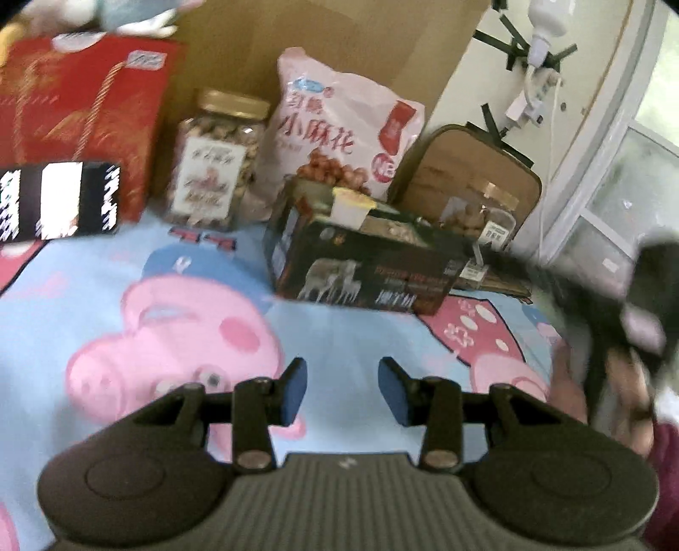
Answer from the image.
| which farther pixel 221,218 or pixel 446,318 | pixel 446,318 |
| estimated depth of pixel 315,127 (centimeters) | 34.9 |
| range to pixel 192,76 (centimeters) | 29.8 |
| pixel 245,293 distance from viewpoint (centimeters) | 27.3 |
